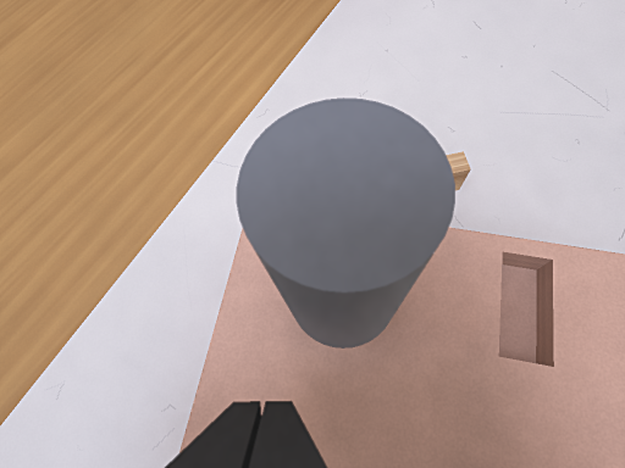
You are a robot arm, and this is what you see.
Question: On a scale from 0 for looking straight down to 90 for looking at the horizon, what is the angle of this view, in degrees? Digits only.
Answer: 22

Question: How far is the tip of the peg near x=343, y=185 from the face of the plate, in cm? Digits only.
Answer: 6.8

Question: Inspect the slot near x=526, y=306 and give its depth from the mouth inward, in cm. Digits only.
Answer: 1.1

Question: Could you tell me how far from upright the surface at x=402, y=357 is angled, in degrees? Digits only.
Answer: 90

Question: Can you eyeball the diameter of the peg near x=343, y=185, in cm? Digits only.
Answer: 3.2

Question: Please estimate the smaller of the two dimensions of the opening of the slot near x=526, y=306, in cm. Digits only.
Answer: 1.5

